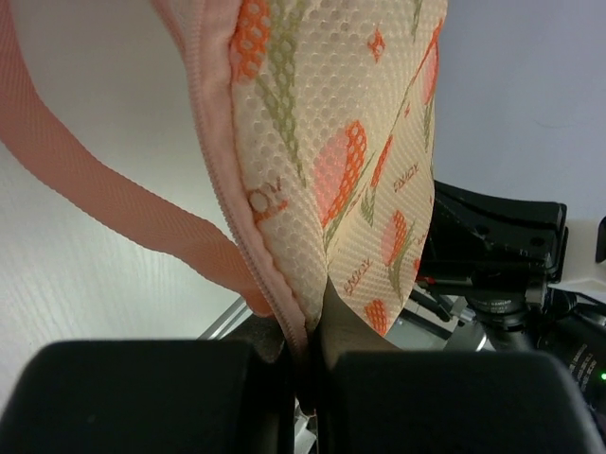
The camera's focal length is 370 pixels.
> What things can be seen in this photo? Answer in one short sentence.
A cream patterned fabric bag with a pink strap, black gripper jaws, a black mechanical device and a pale surface are in view.
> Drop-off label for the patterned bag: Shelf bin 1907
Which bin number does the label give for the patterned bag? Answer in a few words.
Bin 1907
> Which object has the greater depth, the surface at (316, 99) or the bag at (350, 161)?
I think the bag at (350, 161).
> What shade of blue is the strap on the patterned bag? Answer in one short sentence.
The strap isn't blue; it is a dusty pink.
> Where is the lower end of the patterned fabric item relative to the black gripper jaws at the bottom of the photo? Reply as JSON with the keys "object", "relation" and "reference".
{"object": "lower end of the patterned fabric item", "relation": "between", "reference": "black gripper jaws"}
